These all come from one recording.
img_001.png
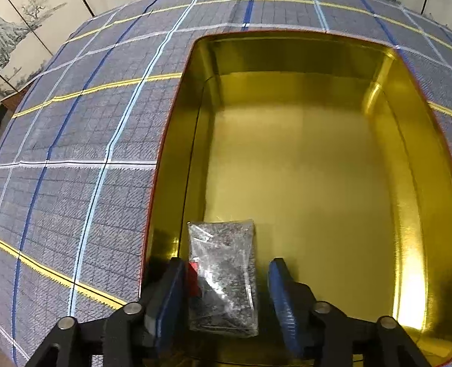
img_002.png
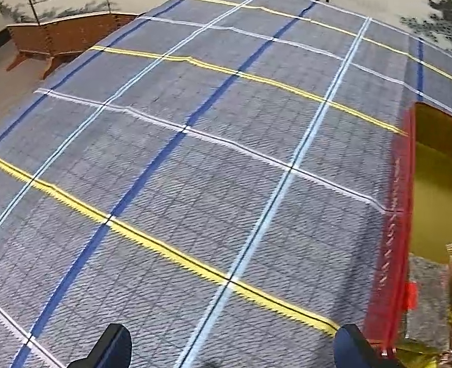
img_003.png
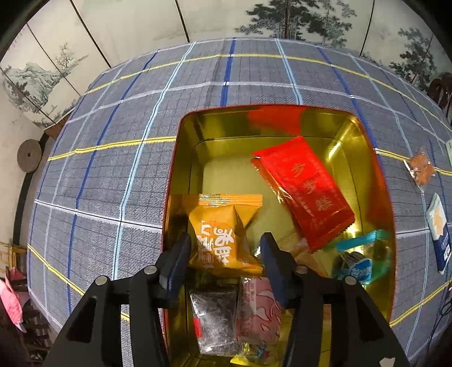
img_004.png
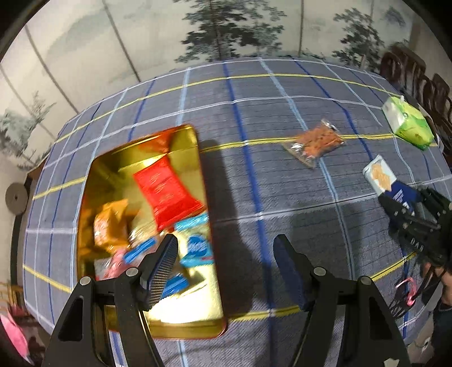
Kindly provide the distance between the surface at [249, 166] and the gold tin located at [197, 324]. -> 20.3cm
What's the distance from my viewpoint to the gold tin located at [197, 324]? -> Close to 14.7cm.
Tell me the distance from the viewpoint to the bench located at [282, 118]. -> Maybe 25.9cm.
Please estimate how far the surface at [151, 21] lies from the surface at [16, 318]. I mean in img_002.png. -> About 45.3cm apart.
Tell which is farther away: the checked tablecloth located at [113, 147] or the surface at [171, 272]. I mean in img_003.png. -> The checked tablecloth located at [113, 147], it's more distant.
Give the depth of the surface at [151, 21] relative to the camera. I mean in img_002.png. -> 45.8cm from the camera.
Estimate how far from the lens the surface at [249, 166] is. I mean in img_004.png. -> Roughly 22.4cm.
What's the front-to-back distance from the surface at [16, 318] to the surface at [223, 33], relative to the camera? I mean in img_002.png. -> Around 23.8cm deeper.
